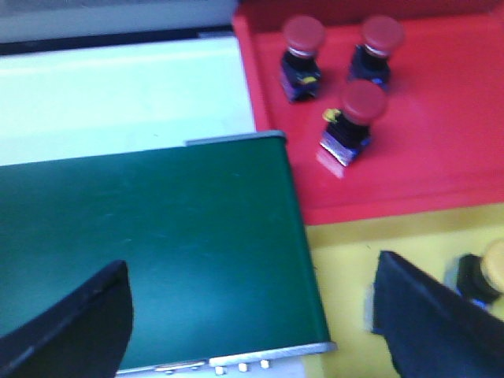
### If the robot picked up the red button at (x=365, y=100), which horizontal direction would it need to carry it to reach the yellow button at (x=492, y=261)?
right

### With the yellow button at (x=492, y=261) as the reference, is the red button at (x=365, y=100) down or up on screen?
up

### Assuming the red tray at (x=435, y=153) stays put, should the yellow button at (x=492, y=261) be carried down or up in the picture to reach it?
up

